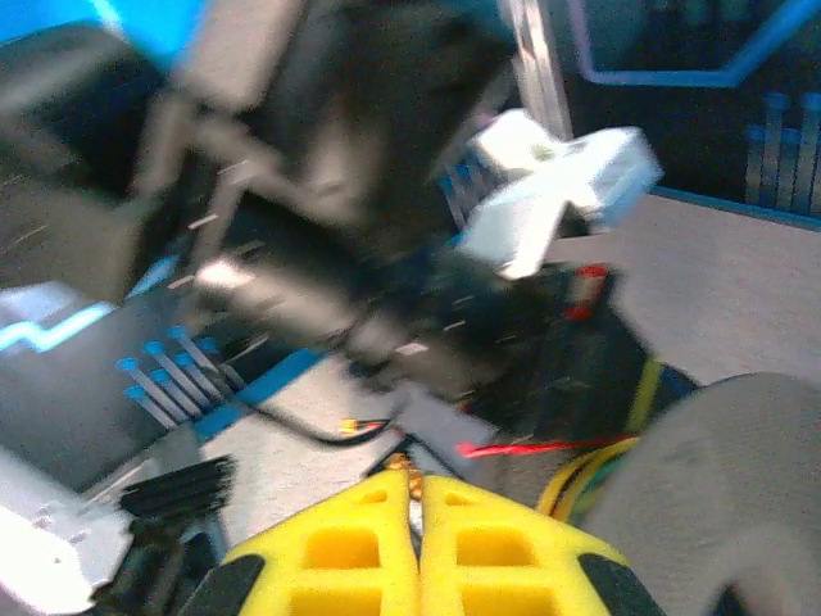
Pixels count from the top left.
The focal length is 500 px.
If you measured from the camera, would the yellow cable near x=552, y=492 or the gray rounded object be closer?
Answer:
gray rounded object
